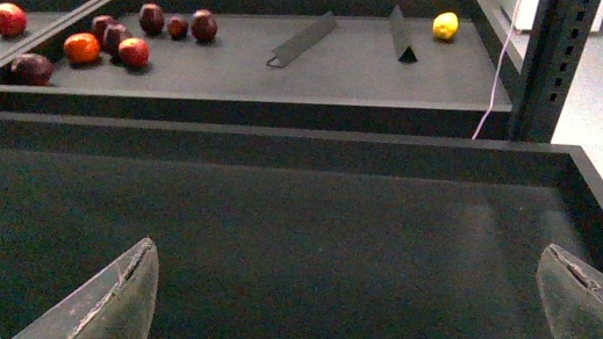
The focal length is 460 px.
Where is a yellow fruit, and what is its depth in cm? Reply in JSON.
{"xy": [446, 26], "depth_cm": 128.2}
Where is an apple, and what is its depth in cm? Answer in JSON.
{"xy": [134, 52], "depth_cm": 117.7}
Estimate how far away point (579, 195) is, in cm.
67.5
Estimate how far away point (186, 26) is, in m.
1.392
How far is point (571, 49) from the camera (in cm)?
67.2
